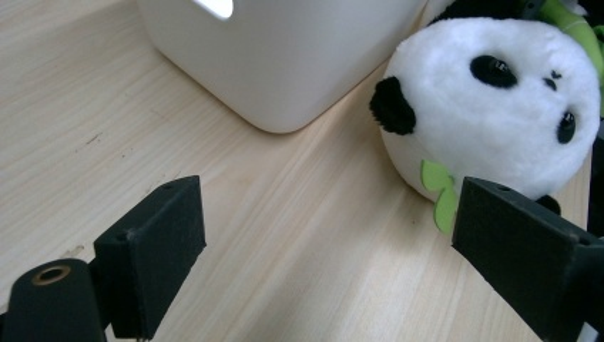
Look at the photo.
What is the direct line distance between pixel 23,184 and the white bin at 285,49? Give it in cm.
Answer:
18.6 centimeters
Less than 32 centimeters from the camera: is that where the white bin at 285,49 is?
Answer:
Yep
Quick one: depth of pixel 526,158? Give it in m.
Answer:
0.169 meters
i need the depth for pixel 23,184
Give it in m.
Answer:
0.195 meters
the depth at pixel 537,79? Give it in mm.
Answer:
168 millimeters
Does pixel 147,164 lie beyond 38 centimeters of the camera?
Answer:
Nope
